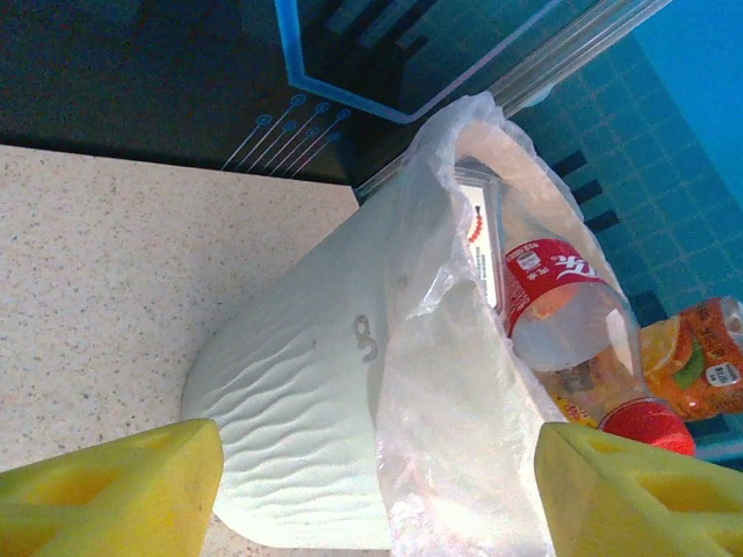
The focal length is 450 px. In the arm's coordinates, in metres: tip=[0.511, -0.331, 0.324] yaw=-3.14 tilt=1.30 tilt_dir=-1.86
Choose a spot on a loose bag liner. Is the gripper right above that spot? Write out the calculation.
Loose bag liner: at (453, 384)
Going straight down, the gripper lands: below the image
Offset right in the image ~ 0.071 m
Offset up in the image ~ 0.049 m
Image right, in the arm's axes = (cos(yaw), sin(yaw)) = (cos(-3.14), sin(-3.14)) = (-1.000, -0.002)
Image up, in the arm's axes = (-sin(yaw), cos(yaw)) = (0.002, -1.000)
Move = offset right * image right + offset up * image up = 0.071 * (-1.000, -0.002) + 0.049 * (0.002, -1.000) = (-0.071, -0.049) m
Target = tip + move = (0.511, -0.331) + (-0.071, -0.049) = (0.440, -0.380) m
Distance to move = sqrt((-0.071)**2 + (-0.049)**2) = 0.086 m
Lined up (within 0.02 m)? 0.086 >= 0.02, so no
